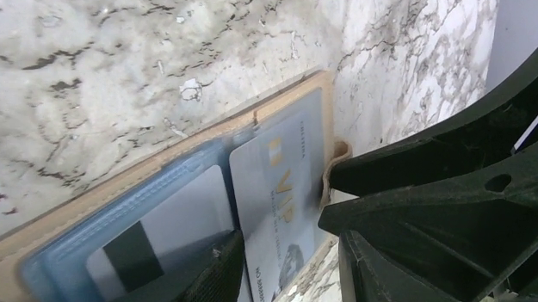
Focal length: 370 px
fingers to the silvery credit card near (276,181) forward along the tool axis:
1.2 in
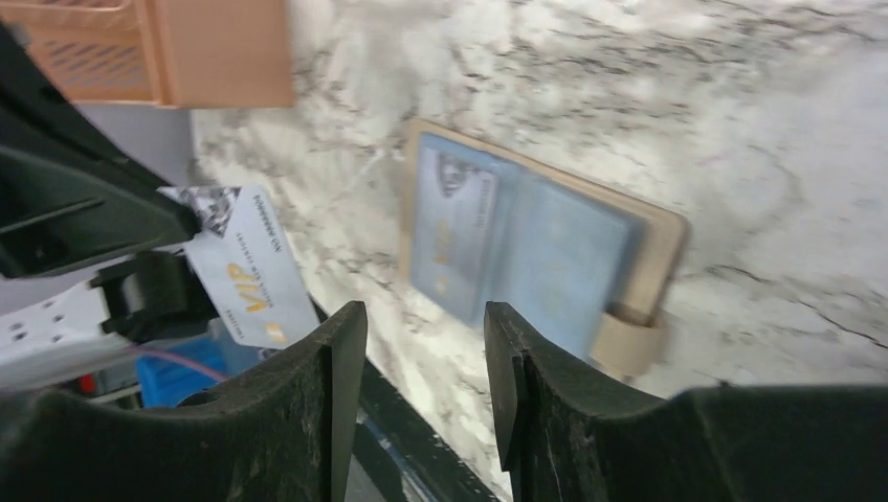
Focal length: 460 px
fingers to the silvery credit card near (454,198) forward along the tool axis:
3.6 in
